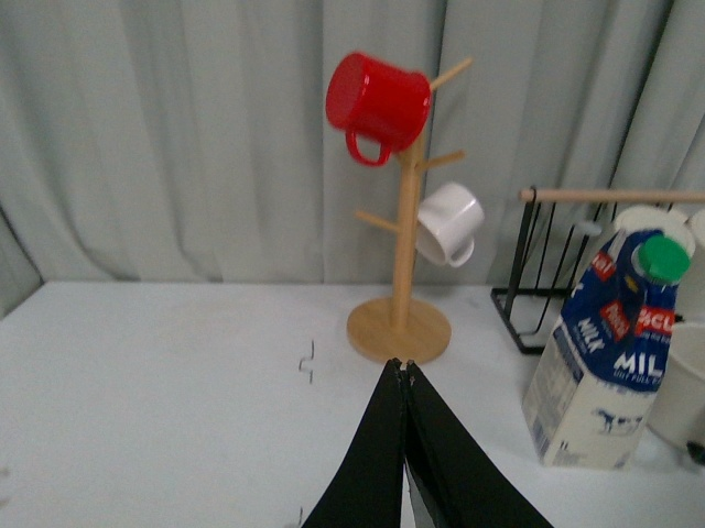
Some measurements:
Along the viewing direction, how far away is the point at (328, 40)?
[A] 22 centimeters
[B] 43 centimeters
[B] 43 centimeters
Along the viewing direction, how far away is the milk seen at (605, 352)?
[A] 22 centimeters
[B] 31 centimeters
[B] 31 centimeters
Give an estimate of the distance between the point at (84, 308) and the milk seen at (605, 352).
[A] 122 centimeters
[B] 60 centimeters
[C] 249 centimeters
[B] 60 centimeters
